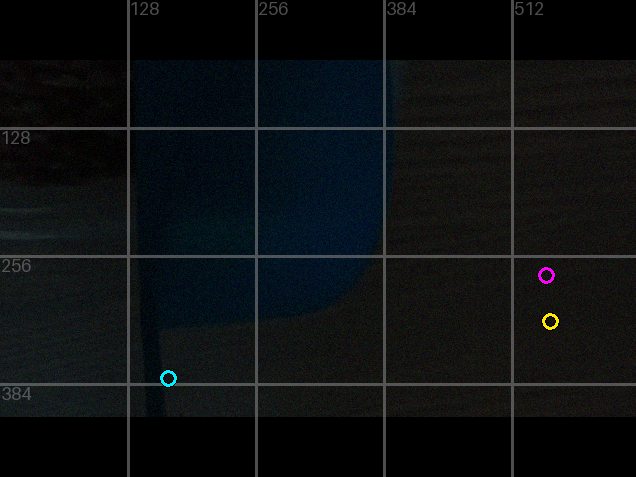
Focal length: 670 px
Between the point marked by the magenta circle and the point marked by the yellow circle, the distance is 1.0 inches.
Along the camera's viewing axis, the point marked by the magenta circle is 13.8 inches out.
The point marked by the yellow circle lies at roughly 14.3 inches from the camera.
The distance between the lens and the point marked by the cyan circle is 12.3 inches.
